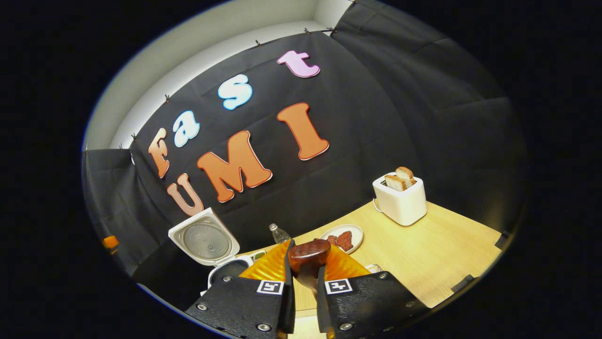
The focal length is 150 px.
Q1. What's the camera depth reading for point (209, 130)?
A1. 26.9 inches

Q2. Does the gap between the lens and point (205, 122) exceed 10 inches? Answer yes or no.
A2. yes

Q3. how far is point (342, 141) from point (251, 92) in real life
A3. 22.2 inches

